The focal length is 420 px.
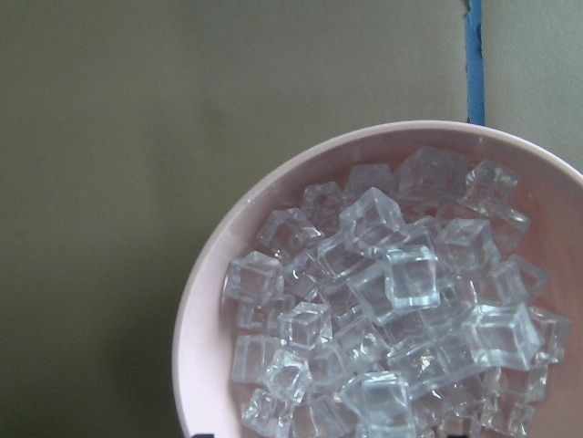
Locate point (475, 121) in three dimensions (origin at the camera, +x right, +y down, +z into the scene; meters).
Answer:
(0.112, -0.059, 0.258)

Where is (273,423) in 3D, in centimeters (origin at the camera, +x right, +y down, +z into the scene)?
(-1.0, 10.7, 21.8)

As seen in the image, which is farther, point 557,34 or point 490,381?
point 557,34

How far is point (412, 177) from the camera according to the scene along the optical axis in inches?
7.70

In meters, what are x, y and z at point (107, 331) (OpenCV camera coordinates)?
(-0.121, 0.074, 0.275)

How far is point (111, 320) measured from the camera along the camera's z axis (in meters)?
0.274

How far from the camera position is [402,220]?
0.200m

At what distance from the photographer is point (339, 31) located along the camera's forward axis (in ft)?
0.830

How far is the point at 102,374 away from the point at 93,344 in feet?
0.070

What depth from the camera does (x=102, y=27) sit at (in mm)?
254

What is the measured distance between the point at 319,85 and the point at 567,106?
0.500 ft

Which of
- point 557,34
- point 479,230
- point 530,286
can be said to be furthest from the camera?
point 557,34

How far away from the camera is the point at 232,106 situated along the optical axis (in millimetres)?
258

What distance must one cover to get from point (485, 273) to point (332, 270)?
7.3 cm

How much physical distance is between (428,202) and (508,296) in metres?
0.061

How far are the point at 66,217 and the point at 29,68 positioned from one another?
93 millimetres

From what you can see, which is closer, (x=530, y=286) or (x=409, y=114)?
(x=530, y=286)

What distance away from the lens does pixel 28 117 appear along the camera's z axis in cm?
26.0

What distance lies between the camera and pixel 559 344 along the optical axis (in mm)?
216

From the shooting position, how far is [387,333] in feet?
0.703

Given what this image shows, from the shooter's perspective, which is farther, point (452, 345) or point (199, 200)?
point (199, 200)

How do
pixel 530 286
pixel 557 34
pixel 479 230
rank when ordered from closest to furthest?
pixel 479 230 → pixel 530 286 → pixel 557 34

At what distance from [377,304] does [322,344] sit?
0.037 meters
